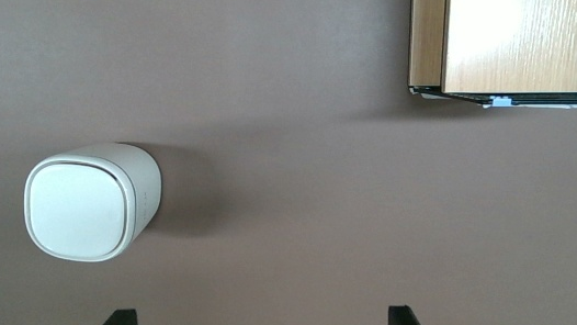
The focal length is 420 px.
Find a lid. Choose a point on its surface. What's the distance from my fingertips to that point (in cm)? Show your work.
Where the fingertips would meet: at (267, 303), depth ≈ 15.5 cm
Lid: at (76, 201), depth ≈ 49.3 cm
Ahead = object depth − fingertip depth = 49.3 − 15.5 = 33.8 cm
Right of the fingertips ≈ -24.6 cm
Down from the fingertips ≈ -0.2 cm
Straight-line distance = √(ahead² + right² + down²) = √(33.8² + (-24.6)² + (-0.2)²) = 41.8 cm
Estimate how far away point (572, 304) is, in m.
0.655
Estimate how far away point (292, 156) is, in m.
0.617
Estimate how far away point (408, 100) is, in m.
0.599
